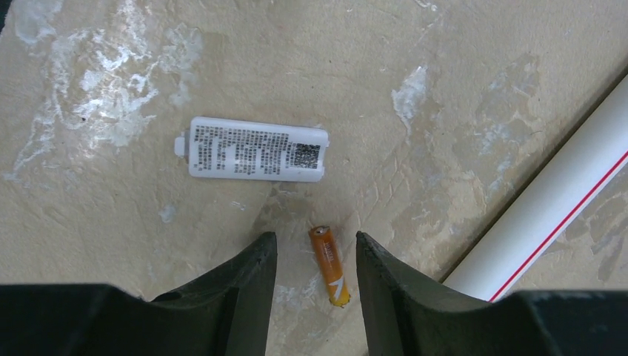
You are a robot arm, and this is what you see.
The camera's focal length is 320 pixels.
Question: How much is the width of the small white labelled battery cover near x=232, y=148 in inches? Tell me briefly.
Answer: roughly 0.9 inches

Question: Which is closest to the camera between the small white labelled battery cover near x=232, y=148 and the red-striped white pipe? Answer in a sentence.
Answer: It's the small white labelled battery cover.

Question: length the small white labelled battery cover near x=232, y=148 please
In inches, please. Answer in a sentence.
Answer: It comes to about 2.4 inches.

